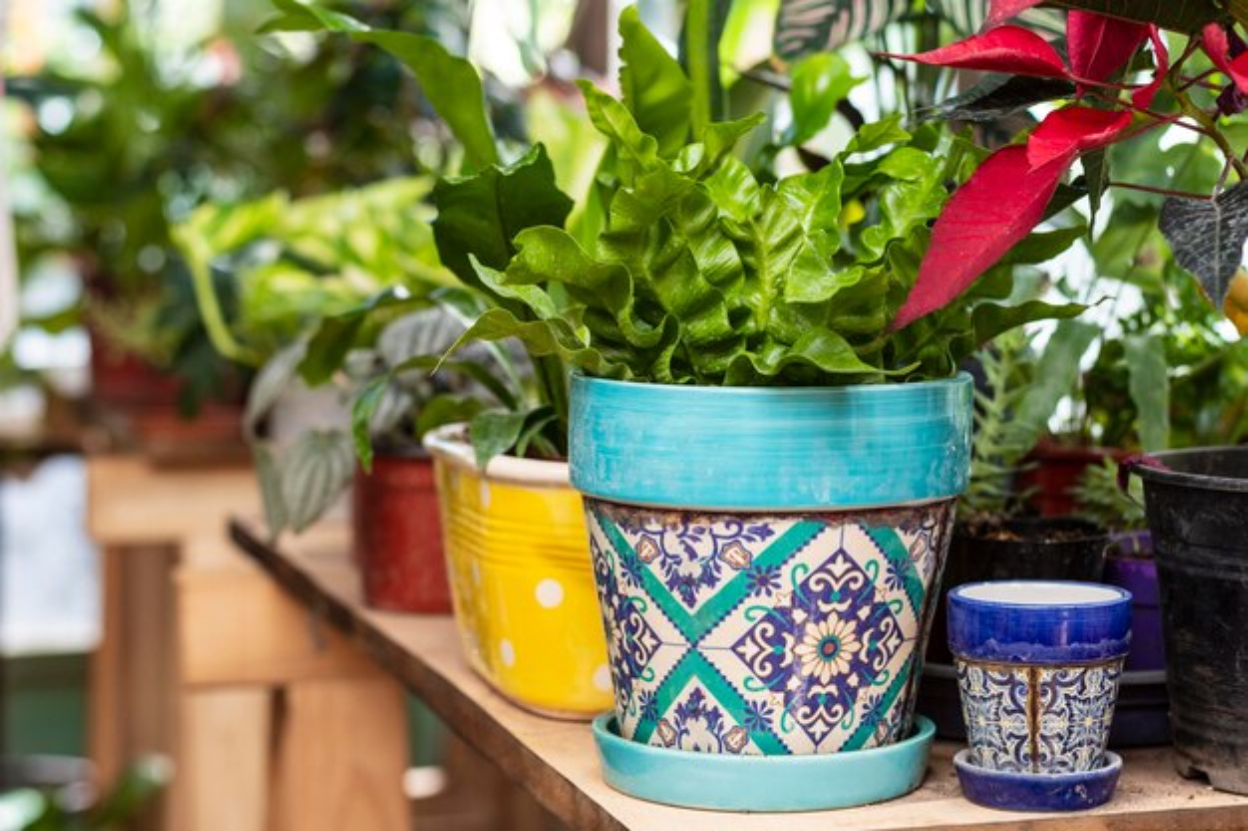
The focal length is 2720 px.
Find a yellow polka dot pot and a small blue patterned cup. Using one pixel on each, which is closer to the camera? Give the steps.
Yellow polka dot pot: pixel (523, 578), depth ≈ 125.0 cm
Small blue patterned cup: pixel (1039, 670), depth ≈ 106.4 cm
Compare the depths: 106.4 < 125.0
Closer: small blue patterned cup
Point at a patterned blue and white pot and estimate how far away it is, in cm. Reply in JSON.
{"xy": [766, 556], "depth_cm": 106.5}
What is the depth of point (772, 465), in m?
1.060
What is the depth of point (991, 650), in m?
1.071
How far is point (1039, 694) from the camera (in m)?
1.064
